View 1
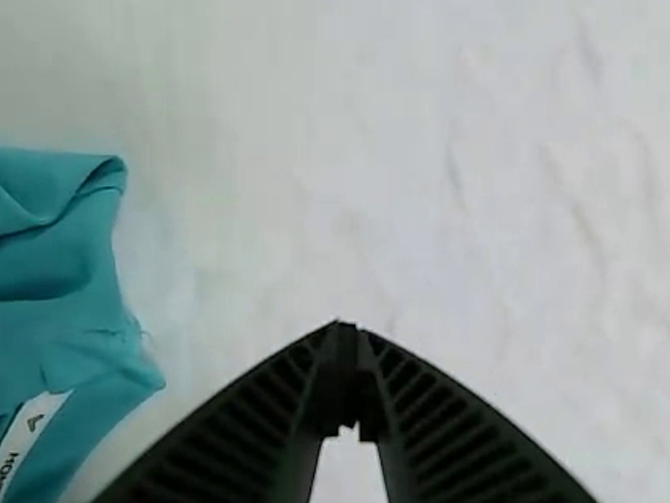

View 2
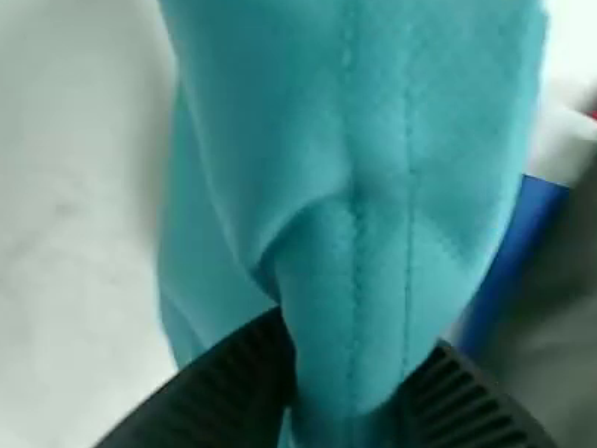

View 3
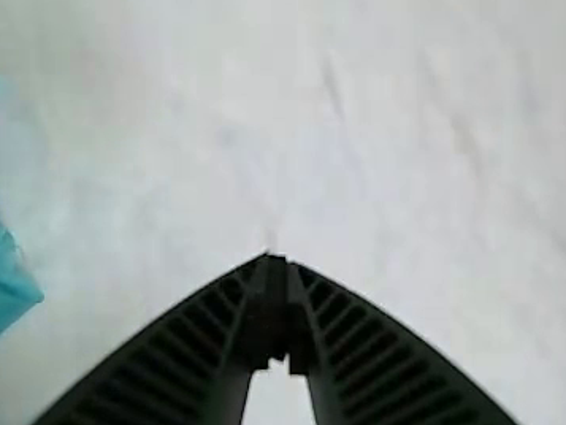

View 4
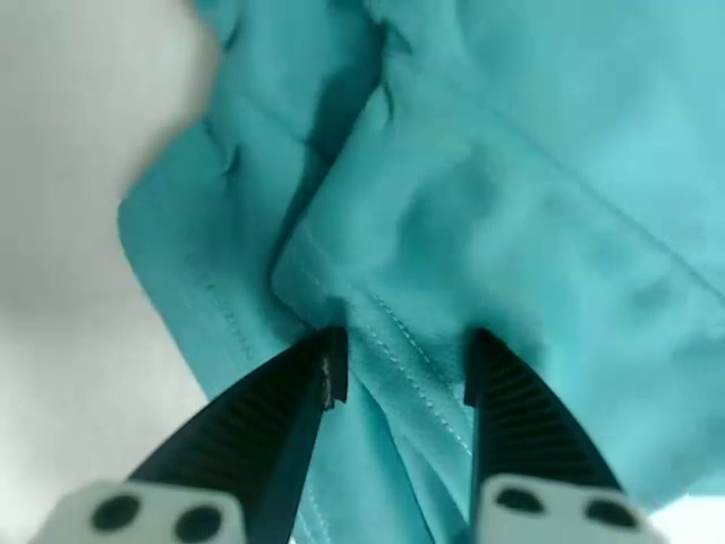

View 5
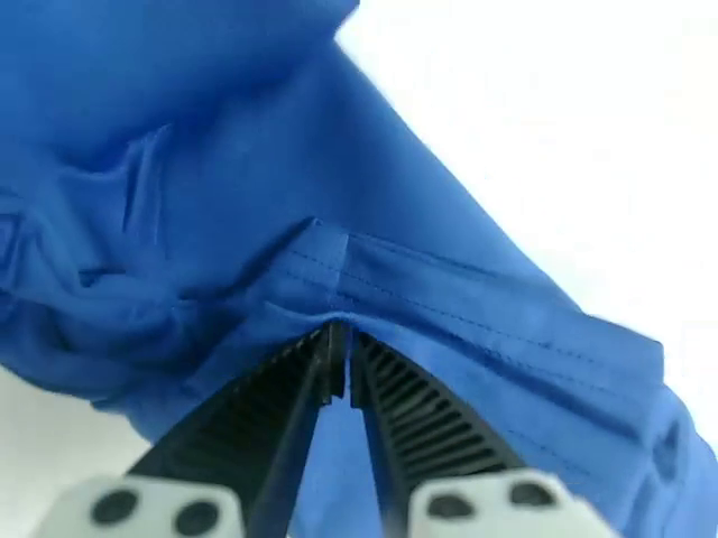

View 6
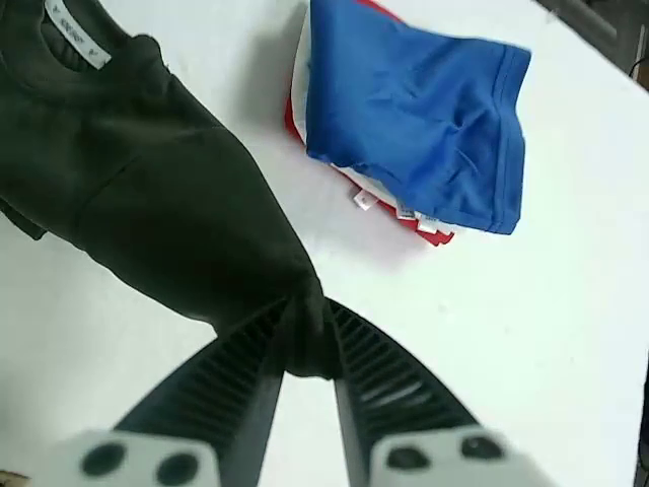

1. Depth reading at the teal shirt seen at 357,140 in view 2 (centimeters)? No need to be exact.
Around 10 cm
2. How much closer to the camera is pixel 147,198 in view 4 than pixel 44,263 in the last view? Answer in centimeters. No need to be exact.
14 cm
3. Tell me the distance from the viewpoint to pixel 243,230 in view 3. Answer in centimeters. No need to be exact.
Around 20 cm
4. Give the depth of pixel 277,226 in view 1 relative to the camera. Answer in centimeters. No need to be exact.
Around 20 cm
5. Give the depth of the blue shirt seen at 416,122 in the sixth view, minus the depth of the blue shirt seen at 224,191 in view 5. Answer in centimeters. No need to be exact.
14 cm
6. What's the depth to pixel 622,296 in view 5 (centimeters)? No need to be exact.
Around 16 cm
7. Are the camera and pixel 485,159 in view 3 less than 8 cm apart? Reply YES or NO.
NO
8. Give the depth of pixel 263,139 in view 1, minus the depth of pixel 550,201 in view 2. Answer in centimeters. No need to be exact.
-4 cm
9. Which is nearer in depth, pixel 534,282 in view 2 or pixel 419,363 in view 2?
Pixel 419,363 in view 2
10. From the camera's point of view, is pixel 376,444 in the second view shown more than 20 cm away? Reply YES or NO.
NO
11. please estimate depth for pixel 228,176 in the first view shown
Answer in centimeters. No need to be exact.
Around 19 cm
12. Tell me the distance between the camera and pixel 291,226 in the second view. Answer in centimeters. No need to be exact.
Around 10 cm
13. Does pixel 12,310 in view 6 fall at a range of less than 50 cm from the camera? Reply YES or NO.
YES
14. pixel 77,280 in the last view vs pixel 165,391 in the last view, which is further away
Pixel 77,280 in the last view
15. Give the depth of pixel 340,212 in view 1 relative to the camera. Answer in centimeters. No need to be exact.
Around 19 cm
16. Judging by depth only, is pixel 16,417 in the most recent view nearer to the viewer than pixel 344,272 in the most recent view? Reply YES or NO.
YES
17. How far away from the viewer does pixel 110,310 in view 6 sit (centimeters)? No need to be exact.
Around 27 cm
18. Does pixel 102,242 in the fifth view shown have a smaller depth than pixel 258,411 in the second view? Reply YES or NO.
NO
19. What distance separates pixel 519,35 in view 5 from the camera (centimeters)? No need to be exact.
Around 15 cm
